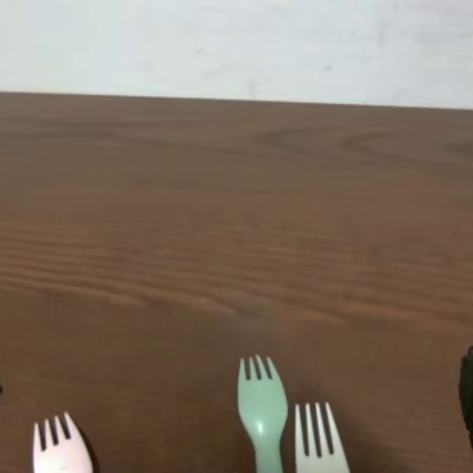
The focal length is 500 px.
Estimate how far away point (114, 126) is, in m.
0.564
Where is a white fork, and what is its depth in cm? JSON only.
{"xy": [54, 446], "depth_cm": 24.8}
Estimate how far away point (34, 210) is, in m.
0.430
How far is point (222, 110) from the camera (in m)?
0.595
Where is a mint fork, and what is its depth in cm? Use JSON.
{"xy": [260, 388], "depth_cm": 27.0}
